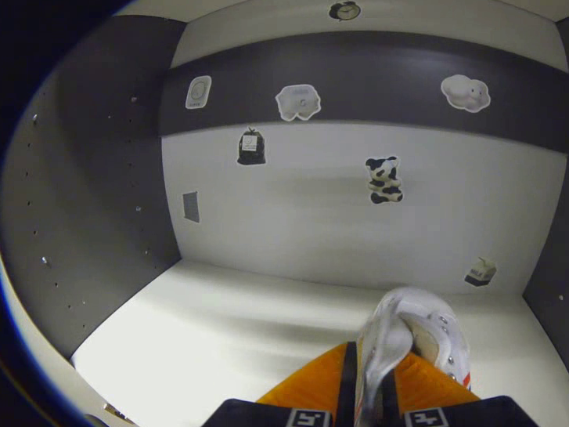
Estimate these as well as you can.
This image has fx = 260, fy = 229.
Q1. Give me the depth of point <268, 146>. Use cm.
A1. Looks like 24.3 cm.

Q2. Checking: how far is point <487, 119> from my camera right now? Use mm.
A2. 151 mm.

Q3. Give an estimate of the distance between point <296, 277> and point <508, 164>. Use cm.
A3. About 27.5 cm apart.

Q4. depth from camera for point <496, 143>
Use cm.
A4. 15.5 cm or so.

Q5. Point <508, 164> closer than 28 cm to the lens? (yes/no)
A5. Yes.

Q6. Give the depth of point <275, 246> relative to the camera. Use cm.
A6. 28.6 cm or so.

